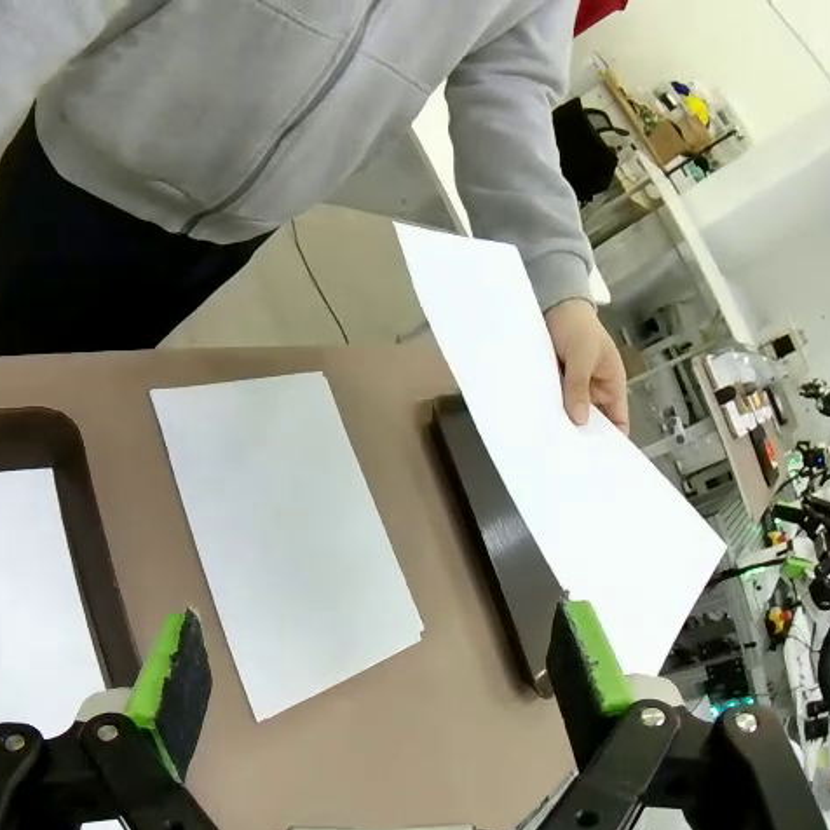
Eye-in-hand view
How long is the sheet at column 307, row 585 in actual size (centimeters)? Answer in a sentence.
Answer:
It's 29.8 centimetres long.
